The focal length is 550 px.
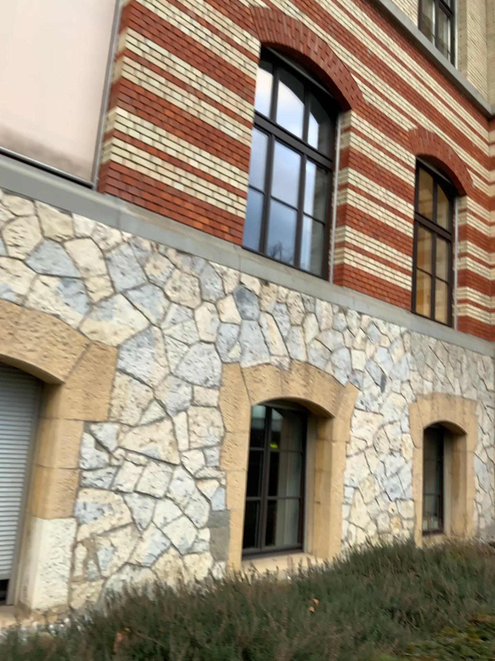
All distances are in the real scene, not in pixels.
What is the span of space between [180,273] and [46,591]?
267 cm

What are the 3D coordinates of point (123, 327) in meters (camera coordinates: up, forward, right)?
(-0.04, 4.51, -1.00)

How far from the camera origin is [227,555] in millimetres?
4887

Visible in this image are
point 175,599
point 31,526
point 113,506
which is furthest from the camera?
point 113,506

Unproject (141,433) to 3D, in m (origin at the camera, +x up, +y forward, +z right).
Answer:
(-0.90, 4.53, -0.86)

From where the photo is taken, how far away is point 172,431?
4.72m

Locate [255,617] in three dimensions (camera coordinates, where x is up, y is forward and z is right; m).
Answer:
(-1.60, 3.01, 0.05)

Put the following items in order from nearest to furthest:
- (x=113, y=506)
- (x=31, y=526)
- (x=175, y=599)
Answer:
(x=175, y=599) → (x=31, y=526) → (x=113, y=506)

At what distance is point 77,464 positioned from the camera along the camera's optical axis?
13.5ft

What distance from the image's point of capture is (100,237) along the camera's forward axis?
4383 millimetres

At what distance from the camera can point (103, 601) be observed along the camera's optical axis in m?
3.17

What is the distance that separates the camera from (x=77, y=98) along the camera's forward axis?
466cm

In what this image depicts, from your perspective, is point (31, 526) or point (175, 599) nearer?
point (175, 599)

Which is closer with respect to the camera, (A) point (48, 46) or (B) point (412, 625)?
(B) point (412, 625)

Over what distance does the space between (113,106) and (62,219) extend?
1.29 m

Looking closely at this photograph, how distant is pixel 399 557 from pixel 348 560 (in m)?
0.50

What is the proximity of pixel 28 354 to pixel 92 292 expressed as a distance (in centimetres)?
69

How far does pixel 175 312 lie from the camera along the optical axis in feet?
15.9

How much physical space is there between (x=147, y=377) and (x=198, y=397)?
21.6 inches

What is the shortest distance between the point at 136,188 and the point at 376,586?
3666mm

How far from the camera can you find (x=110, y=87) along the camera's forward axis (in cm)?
480

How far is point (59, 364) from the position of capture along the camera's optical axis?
4.07m
